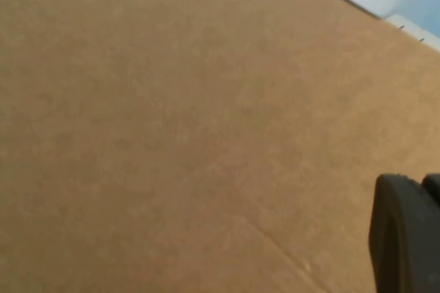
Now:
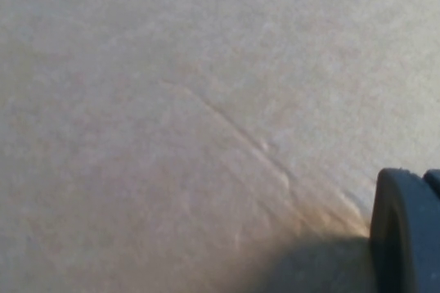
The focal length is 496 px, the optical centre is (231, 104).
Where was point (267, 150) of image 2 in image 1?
[309, 270]
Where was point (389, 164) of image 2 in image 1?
hidden
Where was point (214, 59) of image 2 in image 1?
[263, 193]
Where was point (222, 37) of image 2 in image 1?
[269, 174]
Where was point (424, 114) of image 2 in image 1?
hidden
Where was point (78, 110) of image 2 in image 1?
[161, 236]
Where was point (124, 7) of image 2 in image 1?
[192, 152]
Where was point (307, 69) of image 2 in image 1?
[338, 201]
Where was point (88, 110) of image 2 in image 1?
[168, 236]
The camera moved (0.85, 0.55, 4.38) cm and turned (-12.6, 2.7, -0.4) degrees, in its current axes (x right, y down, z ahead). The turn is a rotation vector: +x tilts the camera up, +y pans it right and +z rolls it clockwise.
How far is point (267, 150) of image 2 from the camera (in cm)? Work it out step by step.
In image 1: (309, 270)
Lens distortion: small
With the camera's turn undone = (309, 270) rotated by (12.6, -2.7, 0.4) degrees = (281, 155)
Shift in x = 281 − 267 = 14 px
Pixels from centre = 281 − 231 = 50 px
Depth = (focal length × move right − pixels from centre × move ahead) / shift = (496 × 0.85 − 50 × 4.38) / 14 = (421.6 − 219) / 14 = 202.6 / 14 = 14.5 cm
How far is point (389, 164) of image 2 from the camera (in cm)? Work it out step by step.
In image 1: hidden, so can't triangulate
Estimated depth ≈ 14.6 cm
